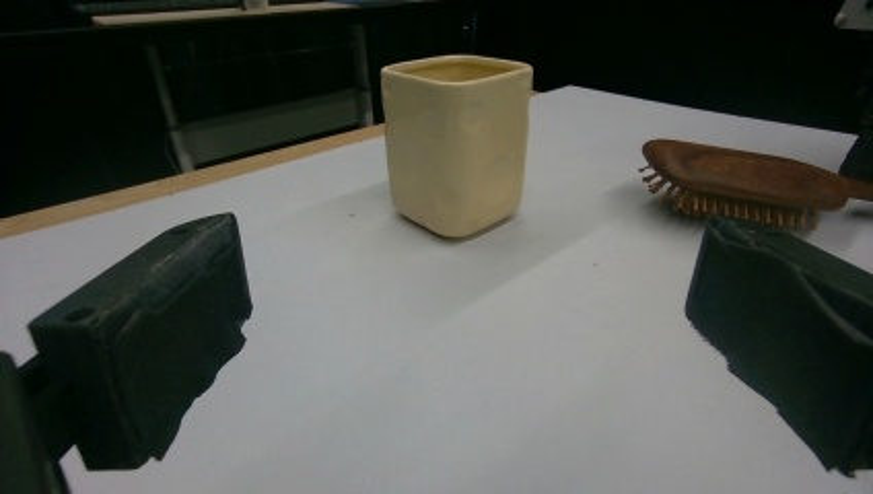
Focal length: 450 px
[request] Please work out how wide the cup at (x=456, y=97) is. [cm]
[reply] 9.7
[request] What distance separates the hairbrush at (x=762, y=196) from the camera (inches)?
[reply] 11.8
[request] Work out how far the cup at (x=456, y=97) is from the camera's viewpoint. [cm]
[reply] 25.9
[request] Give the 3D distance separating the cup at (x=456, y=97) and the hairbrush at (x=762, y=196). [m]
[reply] 0.221
